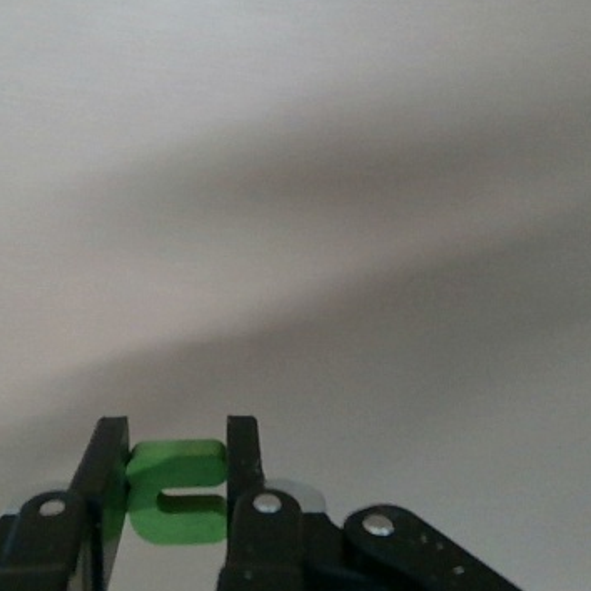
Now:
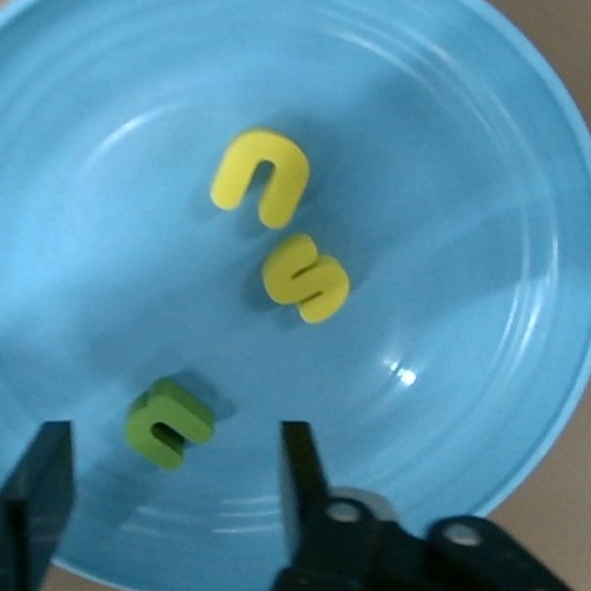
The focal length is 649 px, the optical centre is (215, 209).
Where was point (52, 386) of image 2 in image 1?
out of view
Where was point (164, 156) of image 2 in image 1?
out of view
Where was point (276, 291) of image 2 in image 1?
out of view
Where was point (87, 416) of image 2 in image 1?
out of view
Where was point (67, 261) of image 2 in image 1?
out of view
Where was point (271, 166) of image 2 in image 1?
out of view
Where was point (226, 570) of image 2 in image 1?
out of view
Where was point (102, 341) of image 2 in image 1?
out of view
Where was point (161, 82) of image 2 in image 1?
out of view
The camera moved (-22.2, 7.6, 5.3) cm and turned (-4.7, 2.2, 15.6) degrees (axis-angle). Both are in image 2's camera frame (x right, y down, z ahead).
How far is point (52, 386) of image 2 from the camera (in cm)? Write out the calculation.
In image 1: out of view, so can't triangulate
Estimated depth ≈ 19.6 cm
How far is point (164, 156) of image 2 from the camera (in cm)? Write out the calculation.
In image 1: out of view, so can't triangulate
Estimated depth ≈ 17.9 cm
